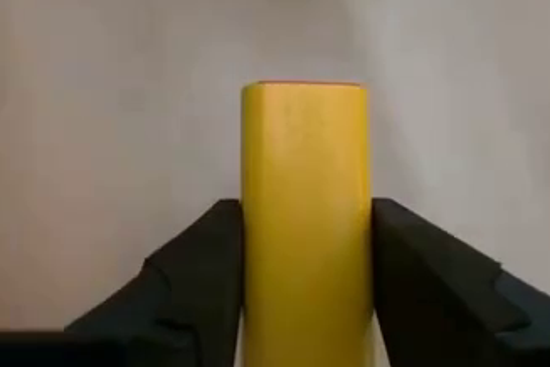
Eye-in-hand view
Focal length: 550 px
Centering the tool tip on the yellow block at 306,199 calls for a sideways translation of 0.2 centimetres left.
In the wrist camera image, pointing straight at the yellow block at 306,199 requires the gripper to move up.
